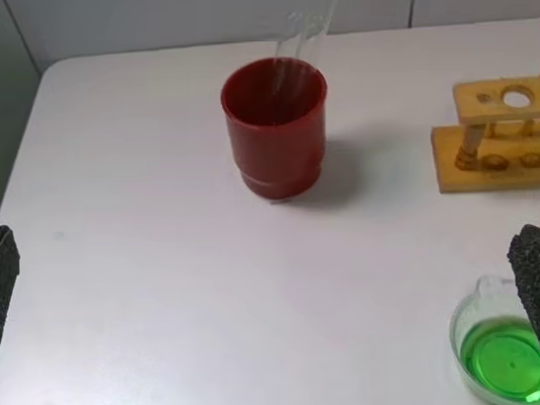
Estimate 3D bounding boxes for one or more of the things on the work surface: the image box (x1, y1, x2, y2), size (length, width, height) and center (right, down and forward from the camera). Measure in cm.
dark red cup: [221, 58, 327, 200], [8.5, 7.8, 9.2], [0.5, -5.4, 53.5] cm

